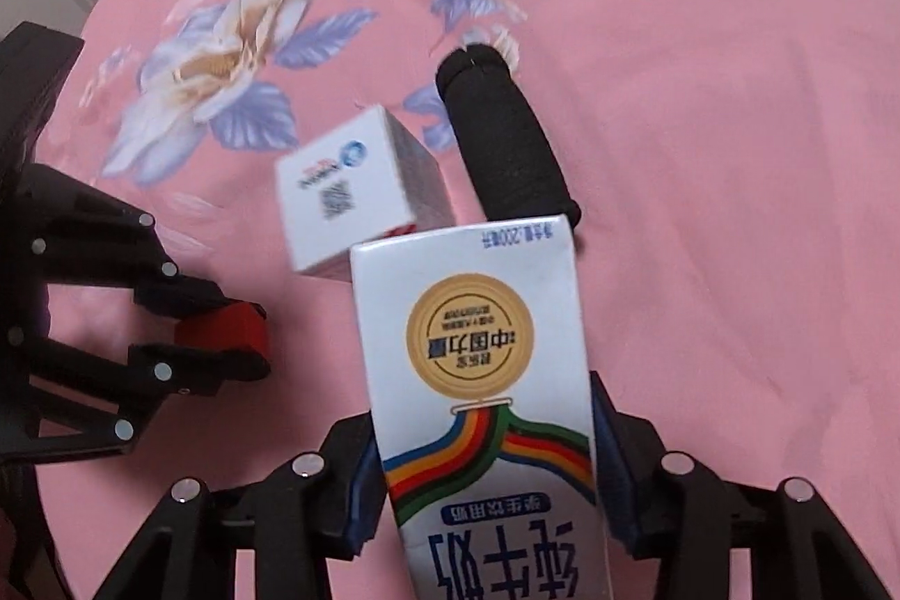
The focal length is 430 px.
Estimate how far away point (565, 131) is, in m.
0.185
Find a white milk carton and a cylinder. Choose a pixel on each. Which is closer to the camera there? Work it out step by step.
White milk carton: at (488, 429), depth ≈ 8.8 cm
Cylinder: at (507, 137), depth ≈ 15.3 cm
Comparison: 8.8 < 15.3
Closer: white milk carton
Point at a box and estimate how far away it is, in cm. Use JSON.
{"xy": [356, 186], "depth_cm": 12.9}
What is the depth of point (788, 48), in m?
0.191
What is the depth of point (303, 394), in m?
0.167
